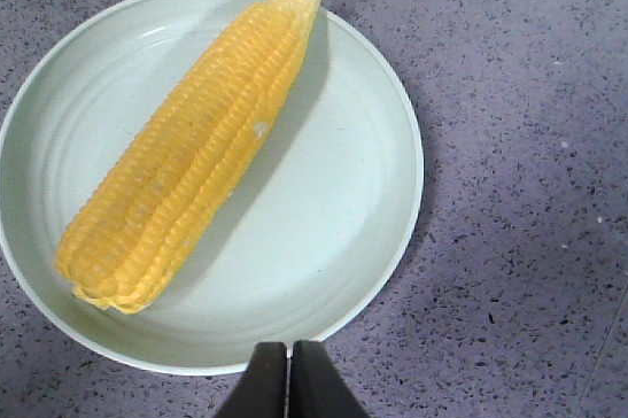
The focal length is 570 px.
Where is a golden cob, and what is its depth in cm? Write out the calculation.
Location: (136, 231)
Opposite edges: (157, 109), (243, 173)
Span in the image = sqrt((243 - 157)^2 + (173 - 109)^2) = 107 px
Actual span: about 4.5 cm
Distance = focal length * actual span / span in the image = 570 * 4.5 / 107 = 24.0 cm
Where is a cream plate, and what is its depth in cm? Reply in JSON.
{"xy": [309, 237], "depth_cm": 27.1}
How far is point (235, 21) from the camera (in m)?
0.260
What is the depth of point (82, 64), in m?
0.286
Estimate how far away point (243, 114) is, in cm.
24.5
